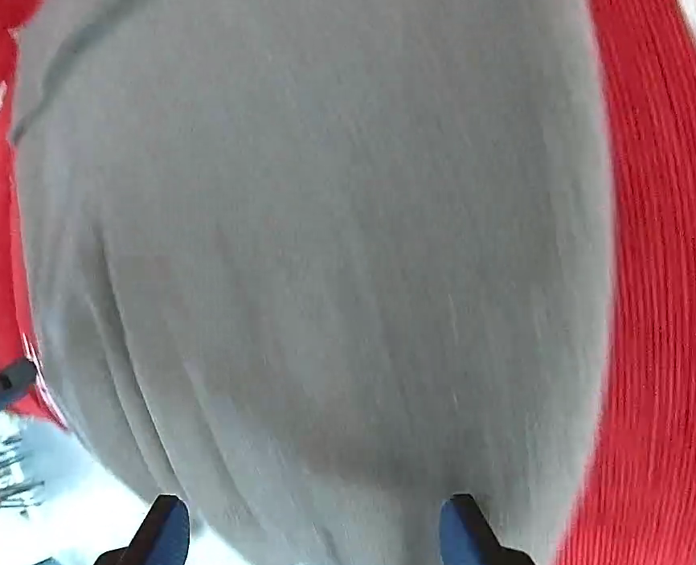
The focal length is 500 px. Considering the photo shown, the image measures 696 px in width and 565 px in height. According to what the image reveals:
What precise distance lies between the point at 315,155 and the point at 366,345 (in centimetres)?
5.7

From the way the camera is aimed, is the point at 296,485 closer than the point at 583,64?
No

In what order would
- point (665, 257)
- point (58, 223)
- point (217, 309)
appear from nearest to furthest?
point (665, 257) < point (217, 309) < point (58, 223)

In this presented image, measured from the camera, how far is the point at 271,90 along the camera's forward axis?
0.152 meters

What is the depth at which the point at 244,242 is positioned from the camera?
6.39 inches

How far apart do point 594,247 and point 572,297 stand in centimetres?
1.2

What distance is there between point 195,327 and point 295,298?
0.182 feet

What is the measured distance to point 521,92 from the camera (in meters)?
0.101

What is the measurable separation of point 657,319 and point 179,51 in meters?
0.192

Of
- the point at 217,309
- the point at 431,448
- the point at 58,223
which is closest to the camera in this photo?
the point at 431,448

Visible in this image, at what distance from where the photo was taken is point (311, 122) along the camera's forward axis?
142 mm

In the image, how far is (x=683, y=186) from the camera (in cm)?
8.0

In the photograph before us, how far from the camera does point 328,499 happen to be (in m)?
0.152

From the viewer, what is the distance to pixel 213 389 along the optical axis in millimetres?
181

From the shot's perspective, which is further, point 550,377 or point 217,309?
point 217,309

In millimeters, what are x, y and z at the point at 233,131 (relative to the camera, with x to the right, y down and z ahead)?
(-38, -53, 163)

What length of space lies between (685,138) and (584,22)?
3.2cm

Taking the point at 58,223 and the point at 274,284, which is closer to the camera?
the point at 274,284

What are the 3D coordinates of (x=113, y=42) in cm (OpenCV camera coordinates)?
(-11.7, -13.2, 21.7)

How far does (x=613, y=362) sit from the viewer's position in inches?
3.79

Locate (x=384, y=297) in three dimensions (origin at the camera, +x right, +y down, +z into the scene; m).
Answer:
(0.010, 0.004, 0.130)

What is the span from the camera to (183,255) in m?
0.185

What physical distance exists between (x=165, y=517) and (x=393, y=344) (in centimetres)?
7.2
